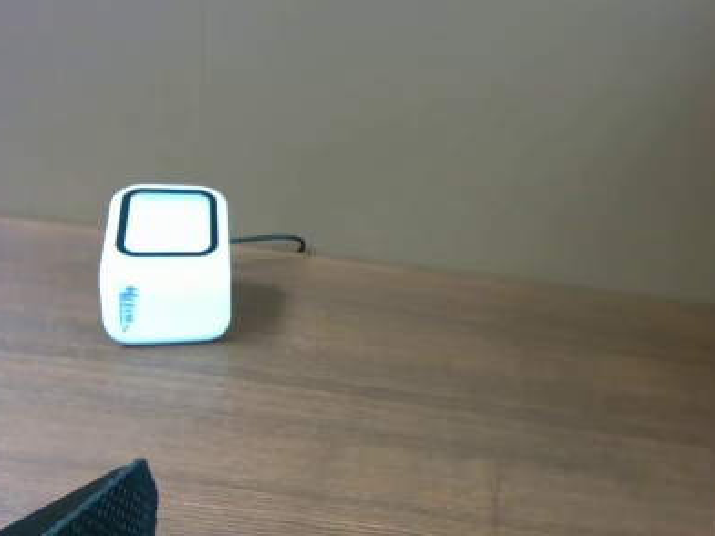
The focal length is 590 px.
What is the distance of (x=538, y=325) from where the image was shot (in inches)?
21.40

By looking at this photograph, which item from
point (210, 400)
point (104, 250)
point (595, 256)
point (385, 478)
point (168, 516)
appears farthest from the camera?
point (595, 256)

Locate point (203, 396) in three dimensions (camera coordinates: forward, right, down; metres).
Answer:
(0.419, -0.102, 0.088)

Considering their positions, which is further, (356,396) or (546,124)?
(546,124)

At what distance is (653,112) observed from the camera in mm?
545

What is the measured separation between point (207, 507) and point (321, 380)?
5.30 inches

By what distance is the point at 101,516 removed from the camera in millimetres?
85

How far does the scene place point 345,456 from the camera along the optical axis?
0.371 metres

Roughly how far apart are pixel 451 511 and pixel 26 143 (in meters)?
0.561

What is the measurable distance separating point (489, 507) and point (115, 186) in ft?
1.659

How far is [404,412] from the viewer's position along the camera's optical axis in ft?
1.351

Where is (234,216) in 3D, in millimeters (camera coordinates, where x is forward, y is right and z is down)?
(649, -126, -55)

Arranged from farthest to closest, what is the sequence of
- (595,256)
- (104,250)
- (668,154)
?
1. (595,256)
2. (668,154)
3. (104,250)

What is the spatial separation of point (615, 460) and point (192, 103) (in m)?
0.498

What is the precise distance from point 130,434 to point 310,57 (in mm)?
369

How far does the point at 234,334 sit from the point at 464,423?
0.658 ft

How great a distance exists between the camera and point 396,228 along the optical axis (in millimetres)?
632

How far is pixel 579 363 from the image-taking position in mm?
486

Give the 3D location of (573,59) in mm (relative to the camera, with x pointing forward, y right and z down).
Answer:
(538, 204, -197)

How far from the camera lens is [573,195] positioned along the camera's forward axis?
590 millimetres

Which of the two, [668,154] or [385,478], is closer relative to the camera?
[385,478]

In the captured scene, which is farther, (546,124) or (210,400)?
(546,124)

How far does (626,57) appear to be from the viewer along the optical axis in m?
0.530
